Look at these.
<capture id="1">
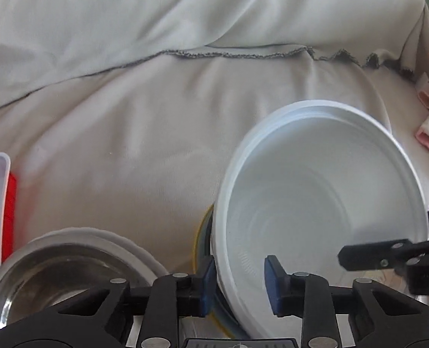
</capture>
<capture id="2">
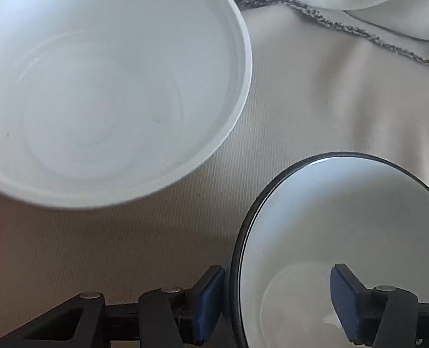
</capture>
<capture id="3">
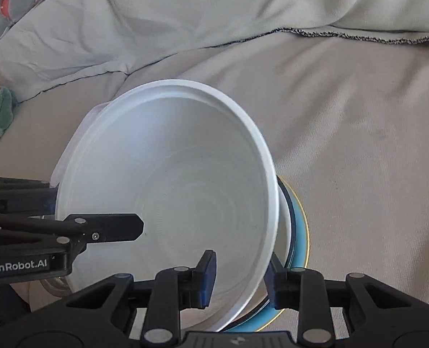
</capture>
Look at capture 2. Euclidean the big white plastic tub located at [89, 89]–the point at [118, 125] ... 3.2 centimetres.
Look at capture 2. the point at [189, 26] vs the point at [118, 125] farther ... The point at [118, 125].
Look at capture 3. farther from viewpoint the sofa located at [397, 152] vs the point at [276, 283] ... The sofa located at [397, 152].
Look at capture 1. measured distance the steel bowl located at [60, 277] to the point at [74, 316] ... 17.2 centimetres.
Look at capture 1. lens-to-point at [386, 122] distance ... 41.9 centimetres.
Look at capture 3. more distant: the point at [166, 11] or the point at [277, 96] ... The point at [166, 11].
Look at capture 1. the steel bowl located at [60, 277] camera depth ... 20.4 centimetres.
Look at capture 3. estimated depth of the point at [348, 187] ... 23.5 centimetres.
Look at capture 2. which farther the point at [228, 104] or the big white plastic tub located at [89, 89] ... The big white plastic tub located at [89, 89].
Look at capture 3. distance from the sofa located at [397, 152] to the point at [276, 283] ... 22.8 centimetres.
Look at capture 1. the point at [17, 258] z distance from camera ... 18.3 centimetres.
